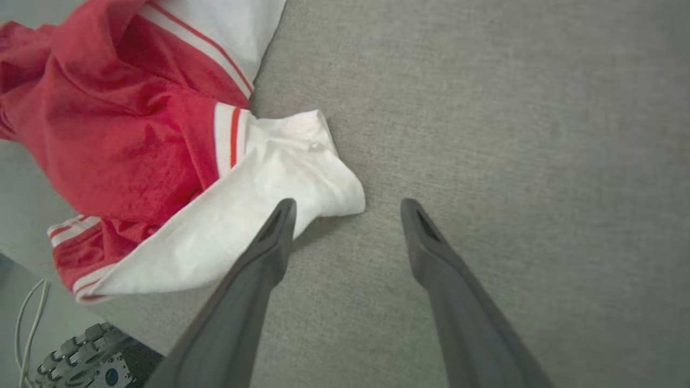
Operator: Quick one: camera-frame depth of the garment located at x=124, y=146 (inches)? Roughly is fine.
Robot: 5 inches.
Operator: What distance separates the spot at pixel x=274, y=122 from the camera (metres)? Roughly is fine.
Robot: 0.16 metres.
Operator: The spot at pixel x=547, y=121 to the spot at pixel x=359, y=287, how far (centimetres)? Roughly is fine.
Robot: 14 centimetres.
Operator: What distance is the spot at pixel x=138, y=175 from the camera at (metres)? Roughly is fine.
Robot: 0.14 metres.
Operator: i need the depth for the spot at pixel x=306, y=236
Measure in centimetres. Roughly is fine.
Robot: 16 centimetres.
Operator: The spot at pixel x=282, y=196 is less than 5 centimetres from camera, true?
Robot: Nope.
